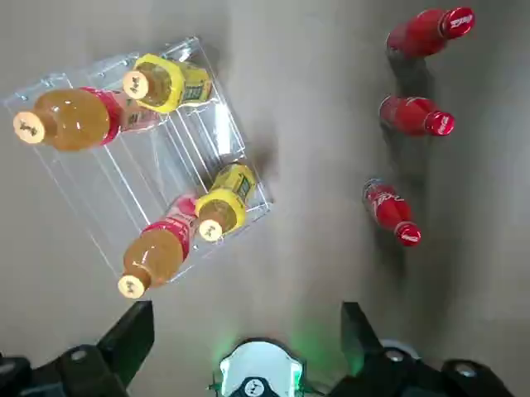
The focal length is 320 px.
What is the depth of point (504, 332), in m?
0.661
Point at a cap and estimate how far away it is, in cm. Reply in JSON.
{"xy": [459, 20], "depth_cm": 32.2}
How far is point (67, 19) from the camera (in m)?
0.523
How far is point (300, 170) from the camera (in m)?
0.579
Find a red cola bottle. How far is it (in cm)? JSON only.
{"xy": [387, 207], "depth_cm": 46.7}
